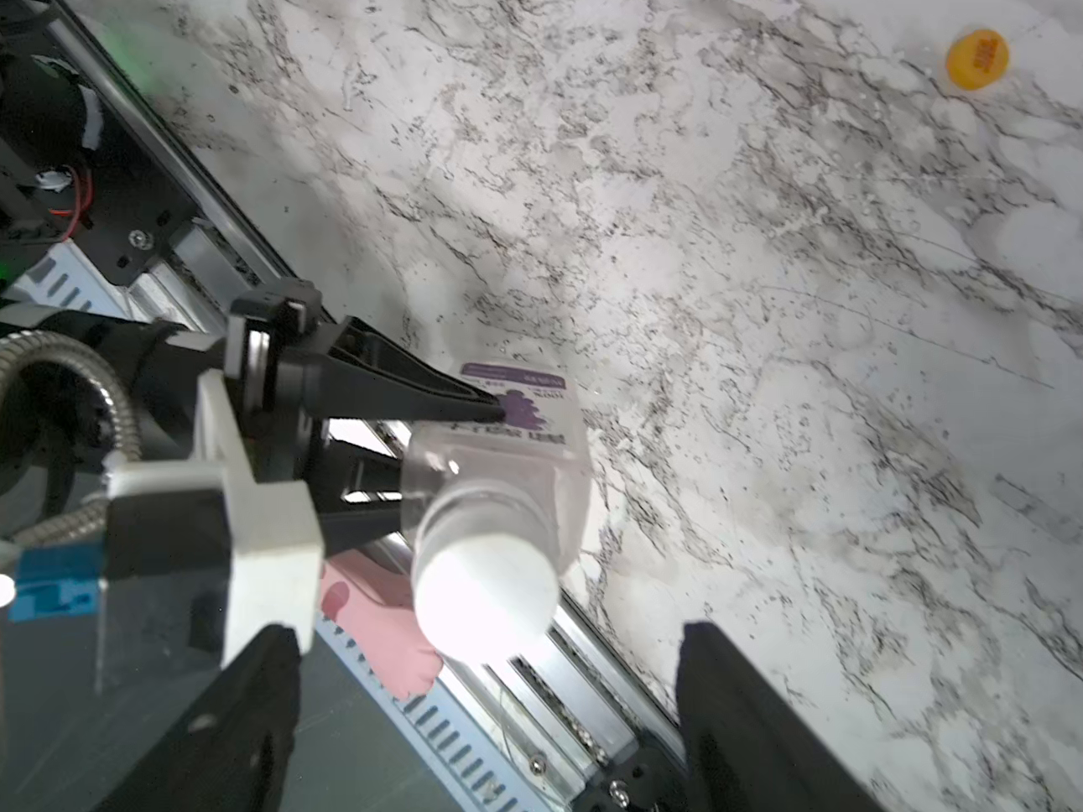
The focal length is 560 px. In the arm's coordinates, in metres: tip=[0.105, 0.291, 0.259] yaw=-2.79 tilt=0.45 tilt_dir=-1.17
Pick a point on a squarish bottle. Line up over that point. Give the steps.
Squarish bottle: pixel (476, 488)
Going straight down, the gripper lands at: (505, 551)
Error right in the image ≈ -0.009 m
Error up in the image ≈ 0.011 m
Image right, in the arm's axes = (cos(yaw), sin(yaw)) = (cos(-2.79), sin(-2.79)) = (-0.939, -0.344)
Image up, in the arm's axes = (-sin(yaw), cos(yaw)) = (0.344, -0.939)
Move = error right · image right + error up · image up = -0.009 · (-0.939, -0.344) + 0.011 · (0.344, -0.939) = (0.012, -0.007) m
Target = tip + move = (0.105, 0.291) + (0.012, -0.007) = (0.117, 0.284) m
Distance to move = √(0.012² + (-0.007)²) = 0.014 m
Lined up before the move (within 0.02 m)? 0.014 < 0.02, so yes
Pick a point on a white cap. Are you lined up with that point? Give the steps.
White cap: pixel (486, 590)
Going straight down, the gripper lands at: (505, 551)
Error right in the image ≈ -0.005 m
Error up in the image ≈ -0.010 m
Image right, in the arm's axes = (cos(yaw), sin(yaw)) = (cos(-2.79), sin(-2.79)) = (-0.939, -0.344)
Image up, in the arm's axes = (-sin(yaw), cos(yaw)) = (0.344, -0.939)
Move = error right · image right + error up · image up = -0.005 · (-0.939, -0.344) + (-0.010) · (0.344, -0.939) = (0.001, 0.011) m
Target = tip + move = (0.105, 0.291) + (0.001, 0.011) = (0.106, 0.302) m
Distance to move = √(0.001² + 0.011²) = 0.011 m
Lined up (within 0.02 m)? 0.011 < 0.02, so yes
